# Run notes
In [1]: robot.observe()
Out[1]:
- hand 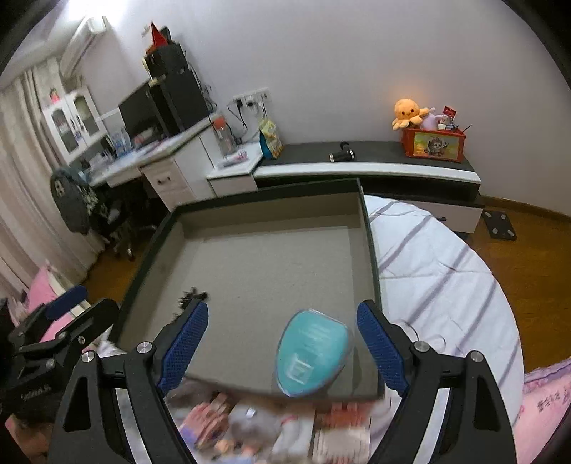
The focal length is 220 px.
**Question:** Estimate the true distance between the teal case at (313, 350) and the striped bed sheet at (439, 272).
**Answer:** 165 mm

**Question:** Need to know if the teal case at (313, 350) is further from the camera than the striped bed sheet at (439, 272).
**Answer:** nope

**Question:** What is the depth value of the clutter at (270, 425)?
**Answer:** 120 mm, roughly.

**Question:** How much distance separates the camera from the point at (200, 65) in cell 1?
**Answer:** 980 mm, roughly.

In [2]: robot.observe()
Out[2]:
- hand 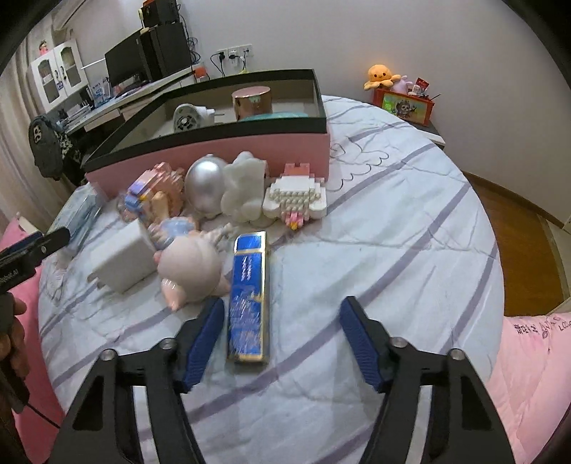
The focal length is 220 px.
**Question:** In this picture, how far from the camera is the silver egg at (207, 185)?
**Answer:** I'd say 151 mm.

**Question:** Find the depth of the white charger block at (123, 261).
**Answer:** The depth is 122 mm.

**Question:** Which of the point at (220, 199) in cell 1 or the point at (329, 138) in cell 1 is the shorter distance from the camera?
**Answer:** Closer: the point at (220, 199) in cell 1

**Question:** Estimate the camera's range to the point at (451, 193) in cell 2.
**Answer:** The camera is 162 mm from the point at (451, 193) in cell 2.

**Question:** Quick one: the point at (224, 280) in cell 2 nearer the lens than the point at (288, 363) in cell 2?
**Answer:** nope

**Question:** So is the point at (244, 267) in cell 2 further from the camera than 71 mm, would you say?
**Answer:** yep

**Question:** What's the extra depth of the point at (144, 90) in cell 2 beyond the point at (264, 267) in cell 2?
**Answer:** The gap is 637 mm.

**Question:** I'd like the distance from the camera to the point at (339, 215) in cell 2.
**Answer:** Estimated at 158 mm.

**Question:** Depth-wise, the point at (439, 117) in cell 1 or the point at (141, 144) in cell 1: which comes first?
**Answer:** The point at (439, 117) in cell 1, it seems.

